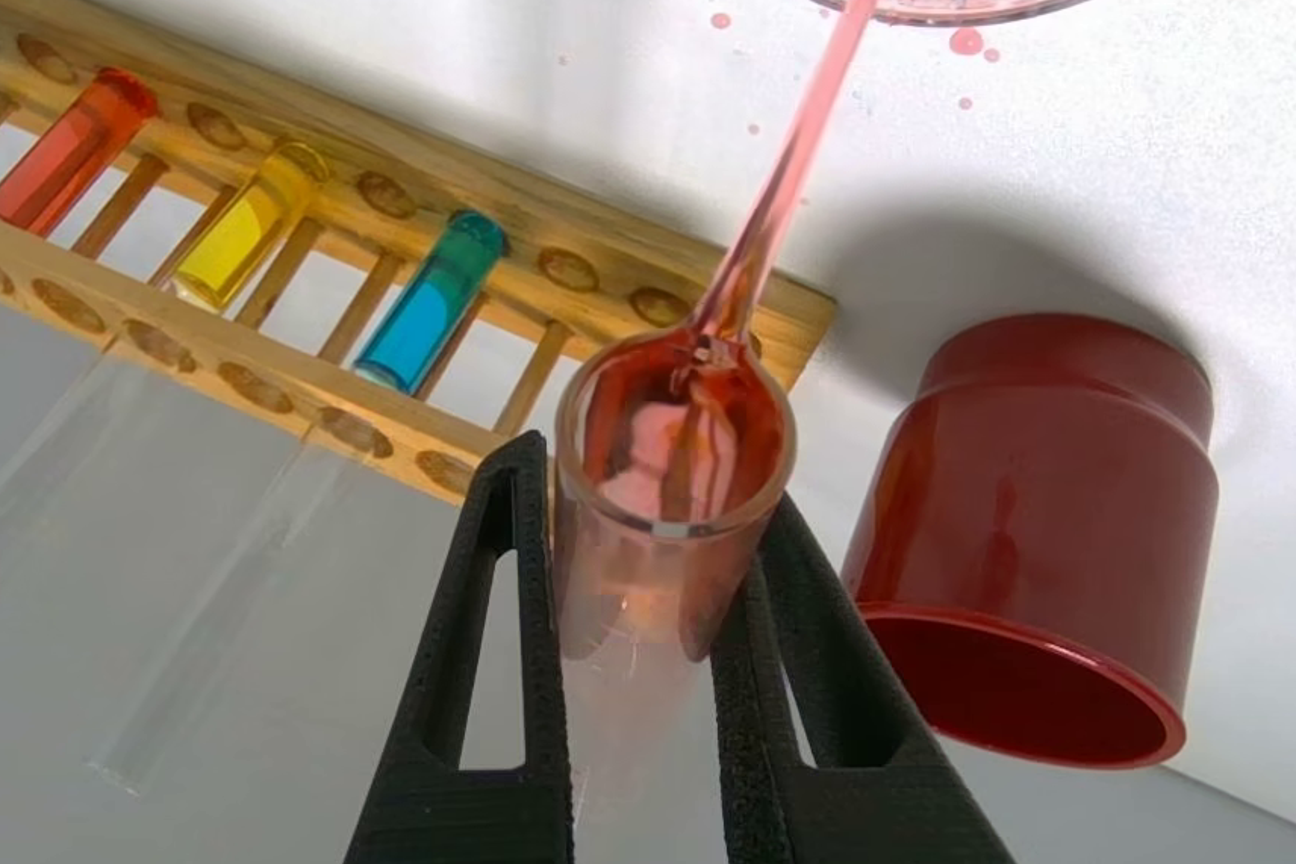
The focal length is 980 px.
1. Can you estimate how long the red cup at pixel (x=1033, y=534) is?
About 113 mm.
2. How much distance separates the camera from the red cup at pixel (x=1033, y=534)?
207 mm, roughly.
